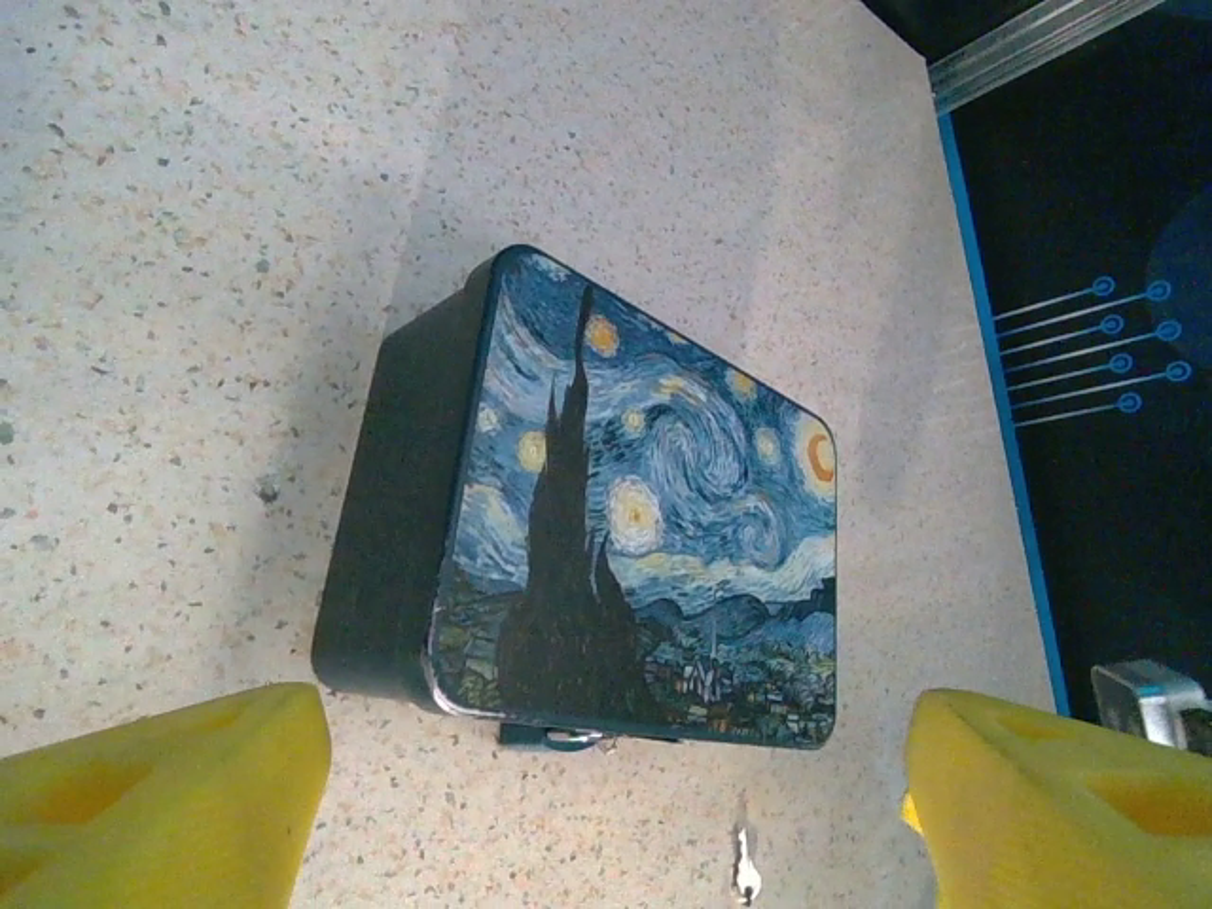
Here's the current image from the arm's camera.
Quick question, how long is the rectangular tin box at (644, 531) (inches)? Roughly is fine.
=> 7 in
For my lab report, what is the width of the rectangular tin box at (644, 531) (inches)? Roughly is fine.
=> 5 in
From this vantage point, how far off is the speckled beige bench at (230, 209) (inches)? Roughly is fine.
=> 9 in
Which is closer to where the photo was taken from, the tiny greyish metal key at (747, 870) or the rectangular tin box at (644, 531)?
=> the rectangular tin box
